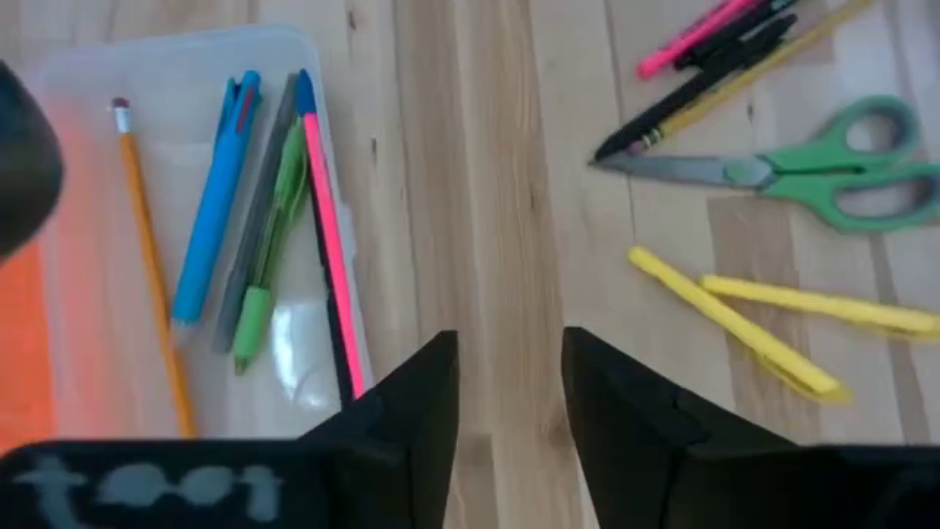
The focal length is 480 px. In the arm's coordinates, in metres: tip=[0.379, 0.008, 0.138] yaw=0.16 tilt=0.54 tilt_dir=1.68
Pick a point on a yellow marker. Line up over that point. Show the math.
Yellow marker: pixel (804, 376)
Where the gripper would land: (485, 356)
Error right in the image: about 0.165 m
Error up in the image: about -0.011 m
Image right, in the arm's axes = (cos(yaw), sin(yaw)) = (cos(0.16), sin(0.16)) = (0.987, 0.159)
Image up, in the arm's axes = (-sin(yaw), cos(yaw)) = (-0.159, 0.987)
Move = error right * image right + error up * image up = 0.165 * (0.987, 0.159) + (-0.011) * (-0.159, 0.987) = (0.165, 0.015) m
Goal = tip + move = (0.379, 0.008) + (0.165, 0.015) = (0.544, 0.023) m
Length of the move = sqrt(0.165^2 + 0.015^2) = 0.166 m
Already lined up (within 0.02 m)? 0.166 >= 0.02, so no
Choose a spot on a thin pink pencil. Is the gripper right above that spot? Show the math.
Thin pink pencil: pixel (304, 87)
Where the gripper would land: (485, 356)
Error right in the image: about -0.093 m
Error up in the image: about 0.135 m
Image right, in the arm's axes = (cos(yaw), sin(yaw)) = (cos(0.16), sin(0.16)) = (0.987, 0.159)
Image up, in the arm's axes = (-sin(yaw), cos(yaw)) = (-0.159, 0.987)
Move = error right * image right + error up * image up = -0.093 * (0.987, 0.159) + 0.135 * (-0.159, 0.987) = (-0.113, 0.118) m
Goal = tip + move = (0.379, 0.008) + (-0.113, 0.118) = (0.266, 0.126) m
Length of the move = sqrt((-0.113)^2 + 0.118^2) = 0.163 m
Lined up (within 0.02 m)? 0.163 >= 0.02, so no
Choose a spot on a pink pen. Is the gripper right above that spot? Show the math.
Pink pen: pixel (683, 46)
Where the gripper would land: (485, 356)
Error right in the image: about 0.112 m
Error up in the image: about 0.170 m
Image right, in the arm's axes = (cos(yaw), sin(yaw)) = (cos(0.16), sin(0.16)) = (0.987, 0.159)
Image up, in the arm's axes = (-sin(yaw), cos(yaw)) = (-0.159, 0.987)
Move = error right * image right + error up * image up = 0.112 * (0.987, 0.159) + 0.170 * (-0.159, 0.987) = (0.084, 0.186) m
Goal = tip + move = (0.379, 0.008) + (0.084, 0.186) = (0.463, 0.194) m
Length of the move = sqrt(0.084^2 + 0.186^2) = 0.204 m
Lined up (within 0.02 m)? 0.204 >= 0.02, so no
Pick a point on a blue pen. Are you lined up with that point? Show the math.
Blue pen: pixel (243, 94)
Where the gripper would land: (485, 356)
Error right in the image: about -0.126 m
Error up in the image: about 0.133 m
Image right, in the arm's axes = (cos(yaw), sin(yaw)) = (cos(0.16), sin(0.16)) = (0.987, 0.159)
Image up, in the arm's axes = (-sin(yaw), cos(yaw)) = (-0.159, 0.987)
Move = error right * image right + error up * image up = -0.126 * (0.987, 0.159) + 0.133 * (-0.159, 0.987) = (-0.146, 0.111) m
Goal = tip + move = (0.379, 0.008) + (-0.146, 0.111) = (0.233, 0.119) m
Length of the move = sqrt((-0.146)^2 + 0.111^2) = 0.183 m
Lined up (within 0.02 m)? 0.183 >= 0.02, so no
